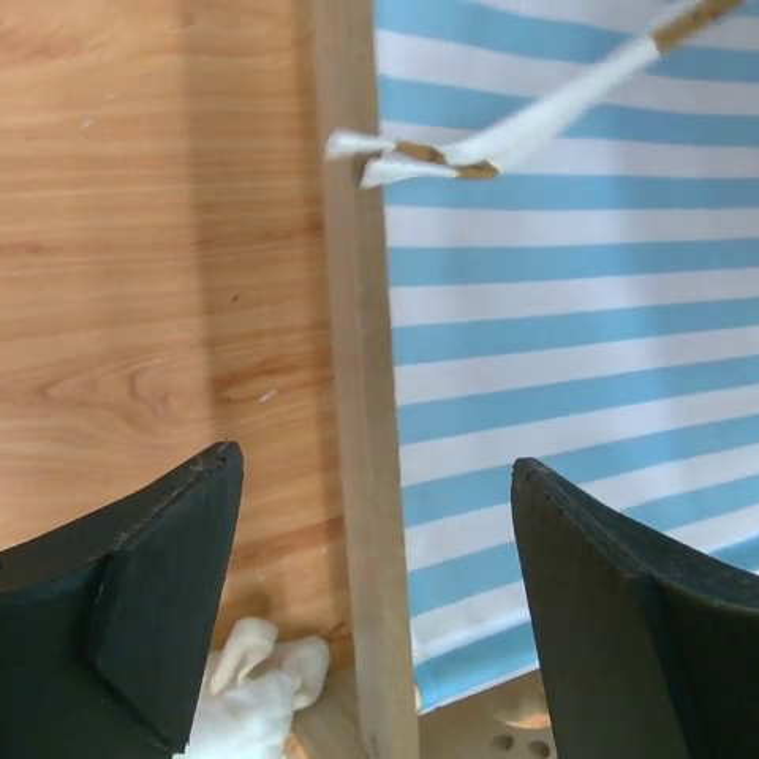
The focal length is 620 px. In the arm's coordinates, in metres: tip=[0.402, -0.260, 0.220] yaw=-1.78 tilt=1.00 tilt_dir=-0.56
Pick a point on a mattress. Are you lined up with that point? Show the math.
Mattress: pixel (604, 317)
Going straight down, the gripper lands at: (200, 429)
Offset right in the image ≈ 0.219 m
Offset up in the image ≈ 0.070 m
Image right, in the arm's axes = (cos(yaw), sin(yaw)) = (cos(-1.78), sin(-1.78)) = (-0.208, -0.978)
Image up, in the arm's axes = (-sin(yaw), cos(yaw)) = (0.978, -0.208)
Move = offset right × image right + offset up × image up = 0.219 × (-0.208, -0.978) + 0.070 × (0.978, -0.208) = (0.023, -0.229) m
New position = tip + move = (0.402, -0.260) + (0.023, -0.229) = (0.425, -0.489) m
Length of the move = √(0.023² + (-0.229)²) = 0.230 m
Lined up (within 0.02 m)? 0.230 ≥ 0.02, so no
